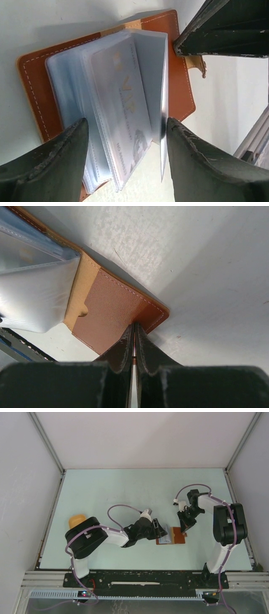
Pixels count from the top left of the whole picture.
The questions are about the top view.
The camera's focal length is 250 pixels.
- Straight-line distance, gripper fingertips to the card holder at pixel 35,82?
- roughly 0.058 metres
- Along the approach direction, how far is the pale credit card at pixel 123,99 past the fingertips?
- roughly 0.014 metres
